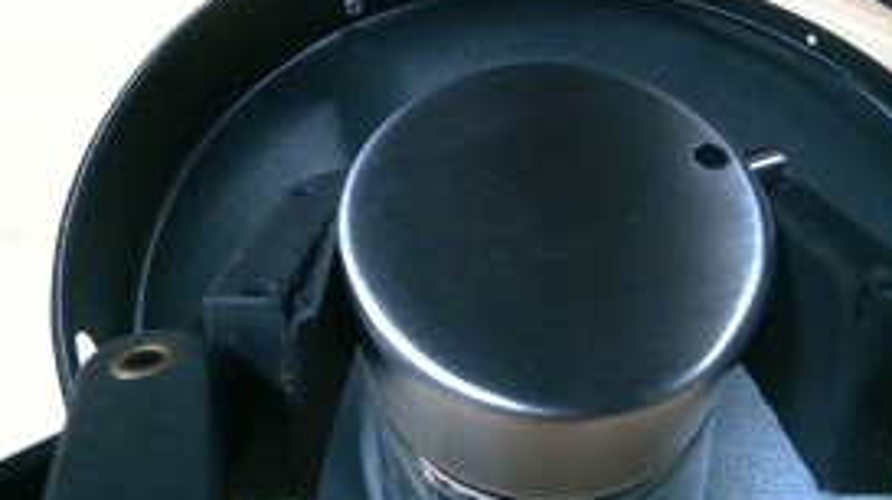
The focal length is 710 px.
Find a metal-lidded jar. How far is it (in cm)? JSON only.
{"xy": [557, 217], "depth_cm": 7.6}
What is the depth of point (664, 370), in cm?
6.5
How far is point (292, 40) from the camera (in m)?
0.25
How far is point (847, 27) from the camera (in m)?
0.27
